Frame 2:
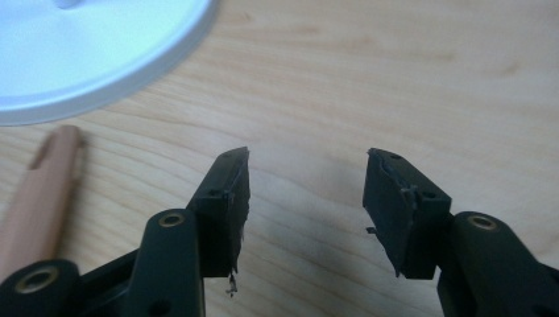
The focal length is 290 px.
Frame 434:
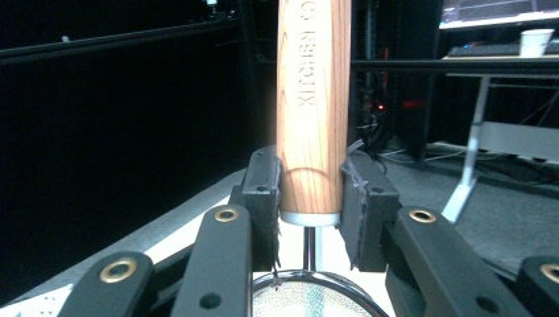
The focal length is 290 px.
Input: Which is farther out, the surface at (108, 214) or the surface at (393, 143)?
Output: surface at (393, 143)
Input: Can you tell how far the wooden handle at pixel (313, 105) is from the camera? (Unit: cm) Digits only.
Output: 9.2
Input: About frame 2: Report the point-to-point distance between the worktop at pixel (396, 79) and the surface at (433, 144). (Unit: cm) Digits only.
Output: 4.8
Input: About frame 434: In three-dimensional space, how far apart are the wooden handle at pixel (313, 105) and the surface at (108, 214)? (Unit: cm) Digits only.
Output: 146.1
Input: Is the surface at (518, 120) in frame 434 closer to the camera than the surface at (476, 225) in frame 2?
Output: No
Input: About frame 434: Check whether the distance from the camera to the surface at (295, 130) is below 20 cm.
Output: Yes
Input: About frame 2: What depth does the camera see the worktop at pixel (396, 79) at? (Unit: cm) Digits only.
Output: 17.1
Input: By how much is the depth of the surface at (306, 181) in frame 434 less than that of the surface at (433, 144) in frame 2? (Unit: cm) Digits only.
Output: 5.2
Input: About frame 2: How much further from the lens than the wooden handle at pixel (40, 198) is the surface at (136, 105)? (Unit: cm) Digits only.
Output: 3.9
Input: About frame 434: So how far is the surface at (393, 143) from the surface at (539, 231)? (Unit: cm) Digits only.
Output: 100.3
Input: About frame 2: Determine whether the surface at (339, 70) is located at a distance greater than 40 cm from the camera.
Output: No
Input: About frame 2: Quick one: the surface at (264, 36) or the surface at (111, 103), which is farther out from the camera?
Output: surface at (264, 36)
